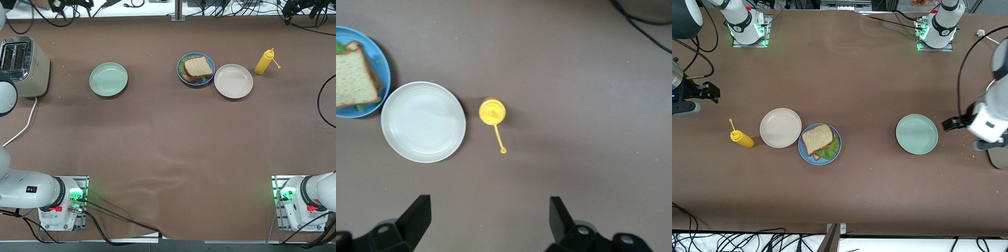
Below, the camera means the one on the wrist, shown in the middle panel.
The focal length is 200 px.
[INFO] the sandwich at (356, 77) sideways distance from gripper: Left by 30.8 cm
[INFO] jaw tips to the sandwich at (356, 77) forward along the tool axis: 29.1 cm
